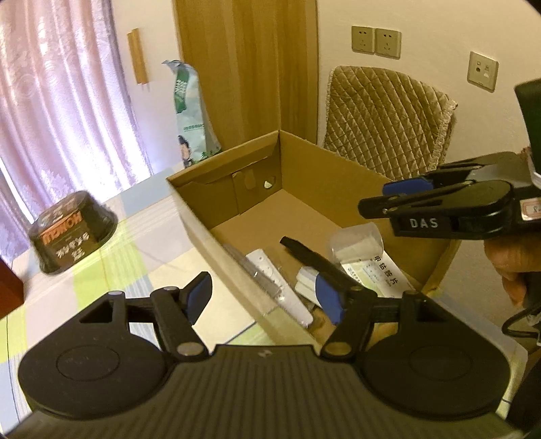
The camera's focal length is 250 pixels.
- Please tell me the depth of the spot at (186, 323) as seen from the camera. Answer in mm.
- That's 73 millimetres.
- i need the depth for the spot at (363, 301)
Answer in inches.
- Roughly 3.4 inches from the viewpoint.
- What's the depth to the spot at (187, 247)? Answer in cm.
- About 40.6 centimetres.
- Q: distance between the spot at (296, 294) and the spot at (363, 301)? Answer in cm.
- Straight line: 23.3 centimetres.
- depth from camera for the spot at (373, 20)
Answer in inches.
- About 20.8 inches from the camera.
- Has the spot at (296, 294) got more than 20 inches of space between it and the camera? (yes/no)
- No
